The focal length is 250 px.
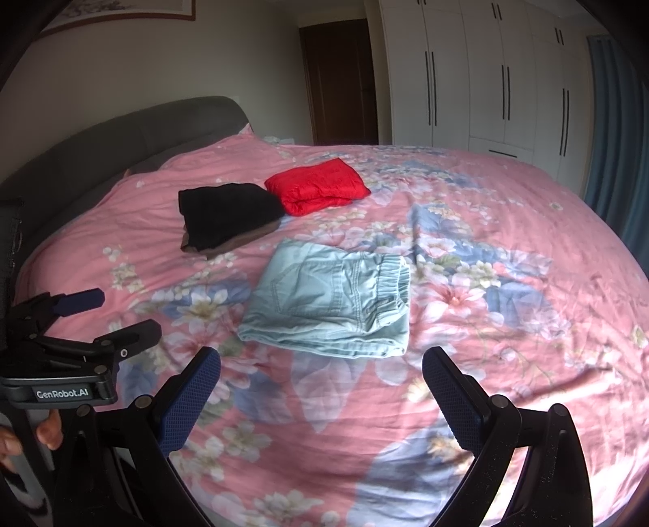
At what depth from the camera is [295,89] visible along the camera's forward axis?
2495mm

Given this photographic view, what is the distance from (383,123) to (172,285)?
2.758m

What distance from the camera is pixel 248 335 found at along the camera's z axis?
32.9 cm

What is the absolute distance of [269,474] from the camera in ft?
0.615

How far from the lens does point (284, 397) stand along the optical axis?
0.265 m

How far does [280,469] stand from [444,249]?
1.453ft

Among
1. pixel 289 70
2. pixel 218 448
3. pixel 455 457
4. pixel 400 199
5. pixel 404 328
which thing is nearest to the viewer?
pixel 455 457

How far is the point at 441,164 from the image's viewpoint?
3.050 feet

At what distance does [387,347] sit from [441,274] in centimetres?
18.1

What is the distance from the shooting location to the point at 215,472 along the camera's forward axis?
185 mm

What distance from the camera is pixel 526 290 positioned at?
33.7 centimetres

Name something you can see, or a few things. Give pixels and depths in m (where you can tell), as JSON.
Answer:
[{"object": "grey headboard", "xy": [121, 129]}, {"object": "pants", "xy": [331, 304], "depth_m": 0.355}]

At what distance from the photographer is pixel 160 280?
0.468 metres

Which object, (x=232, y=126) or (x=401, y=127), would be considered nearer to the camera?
(x=232, y=126)

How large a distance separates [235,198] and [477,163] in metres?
1.116

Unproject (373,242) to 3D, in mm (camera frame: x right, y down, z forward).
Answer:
(100, -71, 495)

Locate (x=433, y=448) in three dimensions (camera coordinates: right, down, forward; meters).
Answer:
(0.113, 0.175, 0.194)

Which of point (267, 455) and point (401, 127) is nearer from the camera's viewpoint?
point (267, 455)
